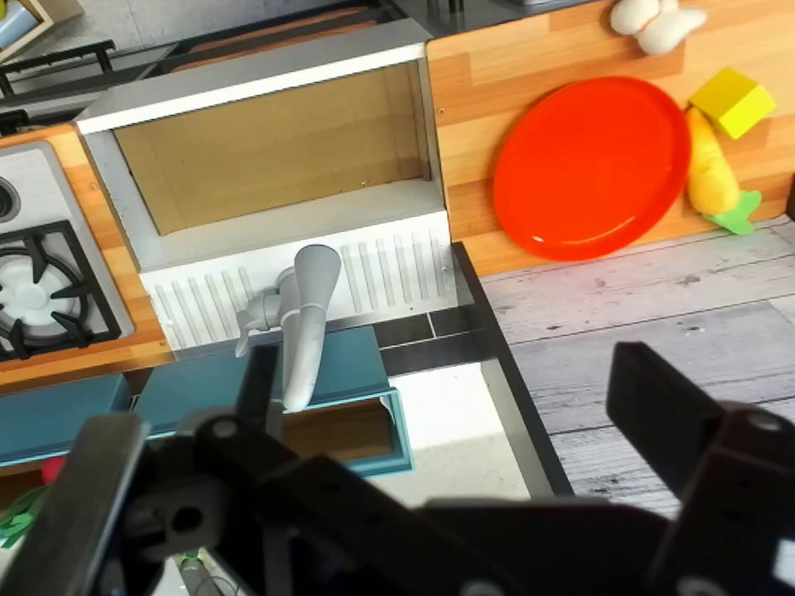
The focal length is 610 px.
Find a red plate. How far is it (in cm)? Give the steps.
Location: (595, 169)
Endpoints: (493, 168), (688, 168)
Size in the image = 688 - 493 = 195 px
True size ~ 18.5 cm
Depth = focal length * true size / size in the image = 610 * 18.5 / 195 = 57.9 cm
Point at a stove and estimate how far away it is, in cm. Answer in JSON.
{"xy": [27, 177], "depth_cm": 61.4}
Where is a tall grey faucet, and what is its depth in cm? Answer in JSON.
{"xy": [310, 319], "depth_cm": 59.6}
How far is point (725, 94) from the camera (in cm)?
55.6
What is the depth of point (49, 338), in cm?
70.8
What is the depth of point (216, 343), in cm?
71.0
